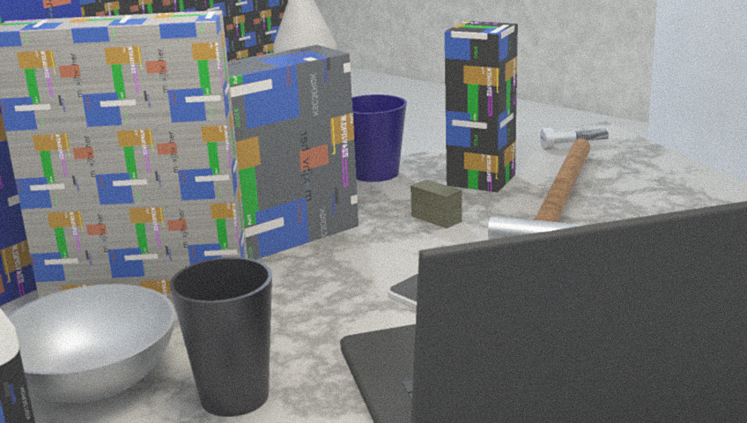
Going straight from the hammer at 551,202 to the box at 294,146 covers 30cm.
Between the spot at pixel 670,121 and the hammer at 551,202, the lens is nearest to the hammer at 551,202.
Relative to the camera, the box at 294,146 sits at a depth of 100cm.
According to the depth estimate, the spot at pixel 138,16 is 84cm from the camera.
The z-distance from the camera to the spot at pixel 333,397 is 76cm.
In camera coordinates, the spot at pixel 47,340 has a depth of 83cm.
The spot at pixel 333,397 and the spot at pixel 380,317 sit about 14cm from each other.
